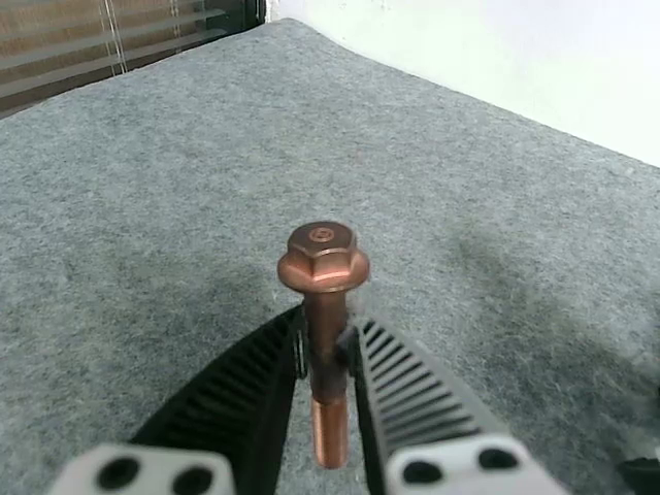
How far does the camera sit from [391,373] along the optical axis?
10.5 centimetres

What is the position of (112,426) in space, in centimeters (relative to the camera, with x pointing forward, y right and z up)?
(21.6, -10.0, -8.2)

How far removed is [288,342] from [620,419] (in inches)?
7.96

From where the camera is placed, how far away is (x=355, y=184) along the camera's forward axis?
352 mm

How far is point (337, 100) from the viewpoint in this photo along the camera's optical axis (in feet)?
1.435

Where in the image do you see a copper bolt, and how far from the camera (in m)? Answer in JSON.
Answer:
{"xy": [325, 270], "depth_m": 0.115}

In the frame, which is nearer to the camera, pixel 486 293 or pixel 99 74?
pixel 486 293

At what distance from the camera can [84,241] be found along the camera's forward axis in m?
0.294

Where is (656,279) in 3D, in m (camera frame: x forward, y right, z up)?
(0.305, 0.213, -0.021)

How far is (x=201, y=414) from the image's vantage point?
0.092m

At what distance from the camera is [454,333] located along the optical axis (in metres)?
0.261

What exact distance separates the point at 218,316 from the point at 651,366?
24.1 centimetres

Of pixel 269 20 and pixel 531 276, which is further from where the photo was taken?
pixel 269 20

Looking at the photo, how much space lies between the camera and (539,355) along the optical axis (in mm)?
255

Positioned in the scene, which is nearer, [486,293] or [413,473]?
[413,473]

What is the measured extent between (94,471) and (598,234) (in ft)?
1.138

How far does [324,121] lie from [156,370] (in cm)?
26.1

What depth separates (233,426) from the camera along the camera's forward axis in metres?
0.089
